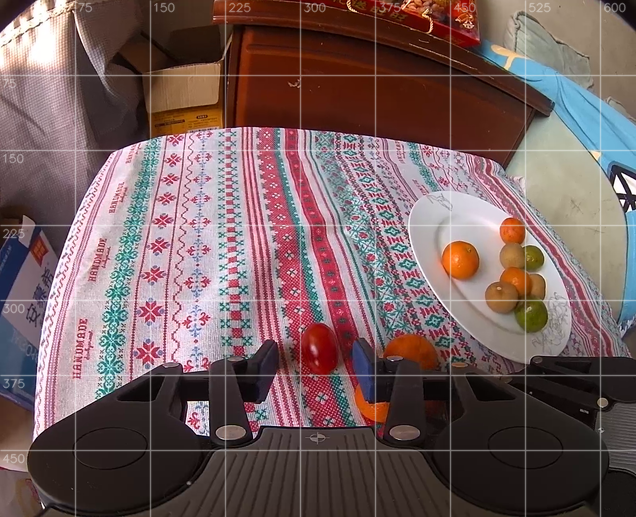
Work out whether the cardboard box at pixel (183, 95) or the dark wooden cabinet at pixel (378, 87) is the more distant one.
The cardboard box

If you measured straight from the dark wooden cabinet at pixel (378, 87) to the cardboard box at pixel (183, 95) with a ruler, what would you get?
Around 28.4 centimetres

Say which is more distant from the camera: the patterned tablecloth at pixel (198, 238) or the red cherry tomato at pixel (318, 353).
The patterned tablecloth

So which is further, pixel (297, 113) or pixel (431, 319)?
Pixel (297, 113)

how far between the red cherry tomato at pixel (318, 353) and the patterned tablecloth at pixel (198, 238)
Around 12.7 centimetres

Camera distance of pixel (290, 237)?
Around 22.1 centimetres

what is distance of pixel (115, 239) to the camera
Around 19.1 centimetres

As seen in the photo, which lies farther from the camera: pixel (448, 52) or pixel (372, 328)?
Pixel (448, 52)

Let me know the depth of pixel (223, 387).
Around 8.2 centimetres

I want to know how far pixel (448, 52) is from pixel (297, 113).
Around 19.7 centimetres

